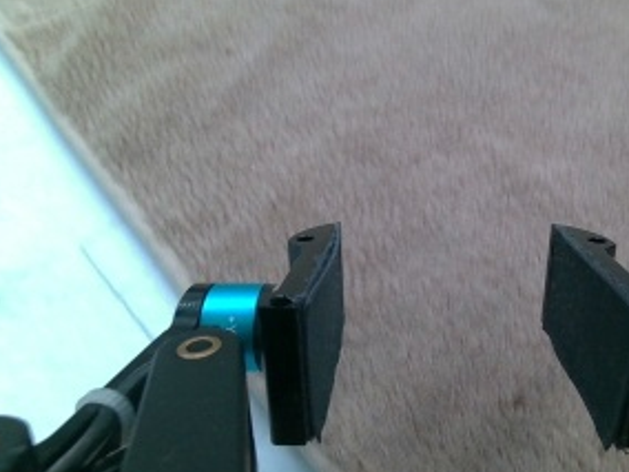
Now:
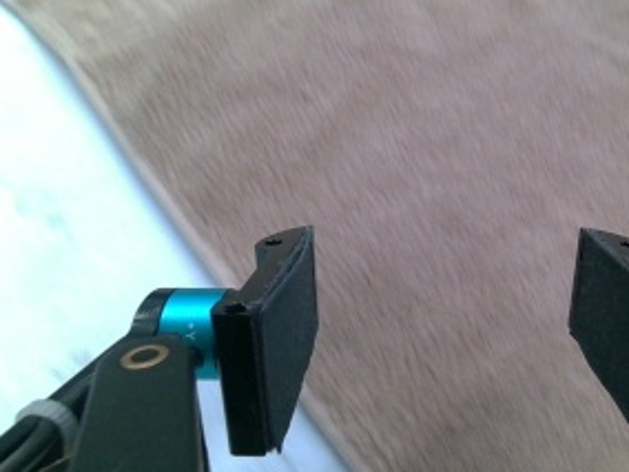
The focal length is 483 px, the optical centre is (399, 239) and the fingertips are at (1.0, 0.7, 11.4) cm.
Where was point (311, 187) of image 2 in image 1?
[228, 130]
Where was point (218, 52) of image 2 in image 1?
[146, 17]
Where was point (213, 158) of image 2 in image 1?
[131, 109]
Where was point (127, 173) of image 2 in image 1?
[49, 130]
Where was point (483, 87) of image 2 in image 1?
[407, 31]
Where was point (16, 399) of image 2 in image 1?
out of view
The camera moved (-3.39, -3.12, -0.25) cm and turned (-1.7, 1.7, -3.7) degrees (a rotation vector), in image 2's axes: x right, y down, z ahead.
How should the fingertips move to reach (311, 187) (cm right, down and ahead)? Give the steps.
In image 1: (228, 130)
Lens distortion: small
With the camera's turn undone = (228, 130) rotated by (1.7, -1.7, 3.7) degrees = (218, 102)
Parallax in x = 218 − 311 = -93 px
Pixels from centre = 218 − 399 = -181 px
Depth = (focal length × move right − pixels from centre × move ahead) ÷ parallax = (483 × (-3.39) − (-181) × (-0.25)) ÷ (-93) = (-1637.37 − 45.25) ÷ (-93) = -1682.62 ÷ (-93) = 18.1 cm
Right of the camera = (x − centre x) × depth ÷ focal length = (311 − 399) × 18.1 ÷ 483 = -3.3 cm
Down from the camera = (y − centre y) × depth ÷ focal length = (187 − 239) × 18.1 ÷ 483 = -1.9 cm
From the fingertips = (right, down, depth) − fingertips = (-3.3, -1.9, 18.1) − (1.0, 0.7, 11.4) = (-4.3, -2.6, 6.7) cm
Between the fingers? no
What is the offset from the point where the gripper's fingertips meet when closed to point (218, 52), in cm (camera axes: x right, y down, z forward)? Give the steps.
In image 1: (146, 17)
Lens distortion: small
With the camera's turn undone = (146, 17) rotated by (1.7, -1.7, 3.7) degrees = (139, -21)
Parallax in x = 139 − 218 = -79 px
Pixels from centre = 139 − 399 = -260 px
Depth = (focal length × move right − pixels from centre × move ahead) ÷ parallax = (483 × (-3.39) − (-260) × (-0.25)) ÷ (-79) = (-1637.37 − 65) ÷ (-79) = -1702.37 ÷ (-79) = 21.5 cm
Right of the camera = (x − centre x) × depth ÷ focal length = (218 − 399) × 21.5 ÷ 483 = -8.1 cm
Down from the camera = (y − centre y) × depth ÷ focal length = (52 − 239) × 21.5 ÷ 483 = -8.3 cm
From the fingertips = (right, down, depth) − fingertips = (-8.1, -8.3, 21.5) − (1.0, 0.7, 11.4) = (-9.1, -9.0, 10.1) cm
Between the fingers? no
